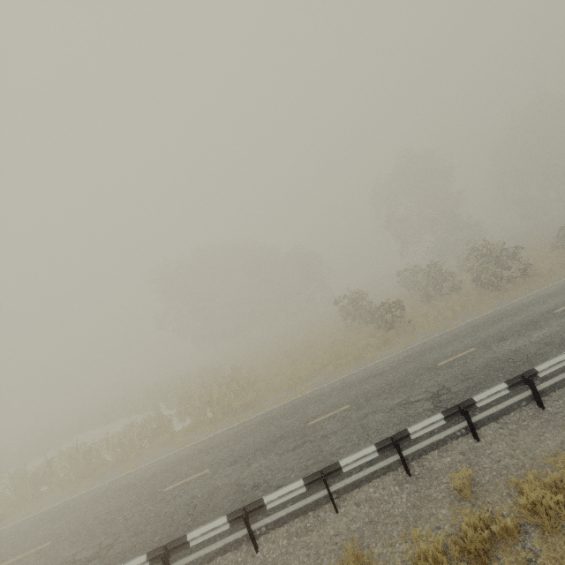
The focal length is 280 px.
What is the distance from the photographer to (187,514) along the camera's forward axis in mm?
8586

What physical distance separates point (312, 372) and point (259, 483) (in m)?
10.1

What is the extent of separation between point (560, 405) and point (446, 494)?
412cm

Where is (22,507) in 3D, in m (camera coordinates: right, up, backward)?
(-13.84, -11.96, -15.04)

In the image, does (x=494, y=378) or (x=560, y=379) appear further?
(x=494, y=378)

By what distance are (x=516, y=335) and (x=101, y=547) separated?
16.5 meters

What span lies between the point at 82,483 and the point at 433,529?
17259mm

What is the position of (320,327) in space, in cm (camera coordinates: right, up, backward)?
(429, -508, -3159)

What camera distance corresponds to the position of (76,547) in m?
9.07

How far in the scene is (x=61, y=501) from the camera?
13.3 metres

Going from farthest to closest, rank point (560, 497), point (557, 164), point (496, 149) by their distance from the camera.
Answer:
point (496, 149) > point (557, 164) > point (560, 497)

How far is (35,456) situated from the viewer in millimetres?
25828

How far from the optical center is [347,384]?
44.4ft

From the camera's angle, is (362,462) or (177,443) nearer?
(362,462)

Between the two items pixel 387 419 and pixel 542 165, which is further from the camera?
pixel 542 165

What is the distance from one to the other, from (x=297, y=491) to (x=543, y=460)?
5.52 meters

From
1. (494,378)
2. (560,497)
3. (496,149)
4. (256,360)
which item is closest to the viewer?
(560,497)

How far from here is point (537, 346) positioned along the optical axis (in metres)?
10.2

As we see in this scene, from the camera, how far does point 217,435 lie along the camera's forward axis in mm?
13711

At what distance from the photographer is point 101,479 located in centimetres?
1446

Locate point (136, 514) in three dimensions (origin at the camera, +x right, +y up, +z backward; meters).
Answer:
(-4.97, -7.88, -9.61)

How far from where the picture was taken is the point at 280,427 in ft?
38.5
